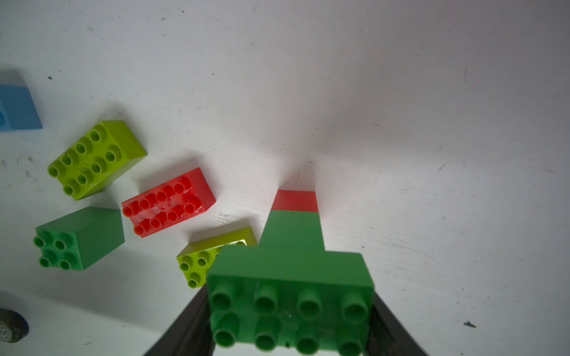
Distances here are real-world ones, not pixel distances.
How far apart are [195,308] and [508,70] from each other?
8.61 inches

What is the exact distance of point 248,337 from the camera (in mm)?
72

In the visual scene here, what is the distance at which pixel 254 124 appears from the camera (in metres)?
0.148

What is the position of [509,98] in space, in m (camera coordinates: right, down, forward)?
(0.150, -0.049, 0.135)

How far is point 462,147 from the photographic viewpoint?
0.145m

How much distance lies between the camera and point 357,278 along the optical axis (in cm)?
6.5

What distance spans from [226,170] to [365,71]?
0.121 meters

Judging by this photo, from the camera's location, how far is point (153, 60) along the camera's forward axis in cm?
14.0

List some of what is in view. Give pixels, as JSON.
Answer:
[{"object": "wide green brick", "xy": [290, 271]}]

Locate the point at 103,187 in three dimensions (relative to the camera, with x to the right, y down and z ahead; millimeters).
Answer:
(-151, 8, 163)

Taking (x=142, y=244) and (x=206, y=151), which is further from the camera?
(x=142, y=244)

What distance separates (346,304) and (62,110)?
0.227 metres

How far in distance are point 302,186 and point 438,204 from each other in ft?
0.354

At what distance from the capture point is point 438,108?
0.139 metres

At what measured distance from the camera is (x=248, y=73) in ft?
0.456

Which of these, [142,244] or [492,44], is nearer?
[492,44]

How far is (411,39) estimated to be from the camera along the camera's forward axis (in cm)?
12.9

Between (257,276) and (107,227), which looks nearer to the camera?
(257,276)
